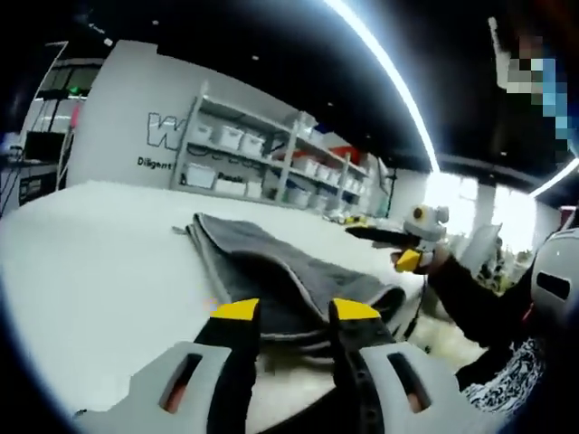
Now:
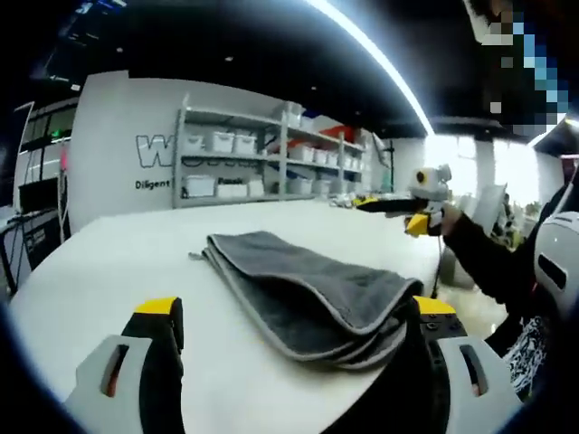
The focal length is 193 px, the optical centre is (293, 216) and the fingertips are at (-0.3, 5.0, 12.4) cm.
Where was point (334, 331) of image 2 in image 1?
[301, 318]
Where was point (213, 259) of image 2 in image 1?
[195, 235]
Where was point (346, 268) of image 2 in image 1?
[326, 266]
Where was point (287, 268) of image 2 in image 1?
[266, 254]
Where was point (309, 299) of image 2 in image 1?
[282, 278]
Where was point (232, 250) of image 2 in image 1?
[215, 230]
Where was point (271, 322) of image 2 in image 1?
[237, 296]
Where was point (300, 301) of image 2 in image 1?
[273, 281]
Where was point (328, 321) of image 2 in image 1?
[297, 304]
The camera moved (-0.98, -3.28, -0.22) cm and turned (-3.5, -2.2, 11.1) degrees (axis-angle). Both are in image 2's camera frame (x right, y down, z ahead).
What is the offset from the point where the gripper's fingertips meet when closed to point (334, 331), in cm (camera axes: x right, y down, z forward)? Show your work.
In image 1: (301, 318)
Lens distortion: too large to triangulate
Depth by eye ≈ 14.6 cm
Right of the camera ≈ 3.7 cm
Down from the camera ≈ 10.2 cm
Offset = (right, down, depth) - fingertips = (3.7, 10.2, 14.6) - (-0.3, 5.0, 12.4) = (4.0, 5.2, 2.2) cm
Between the fingers? no
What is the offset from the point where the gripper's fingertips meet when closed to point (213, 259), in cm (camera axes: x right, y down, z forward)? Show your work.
In image 1: (195, 235)
Lens distortion: small
Without the rotation = (195, 235) rotated by (3.5, 2.2, -11.1) degrees = (209, 240)
Parallax in y = 240 - 259 = -19 px
Pixels from centre = 240 - 216 = 24 px
Depth = (focal length × move down - pixels from centre × move ahead) / parallax = (193 × (-3.28) - 24 × (-0.22)) / (-19) = (-633.04 - (-5.28)) / (-19) = -627.76 / (-19) = 33.0 cm
Right of the camera ≈ -14.7 cm
Down from the camera ≈ 8.0 cm
Offset = (right, down, depth) - fingertips = (-14.7, 8.0, 33.0) - (-0.3, 5.0, 12.4) = (-14.4, 3.0, 20.6) cm
Between the fingers? no
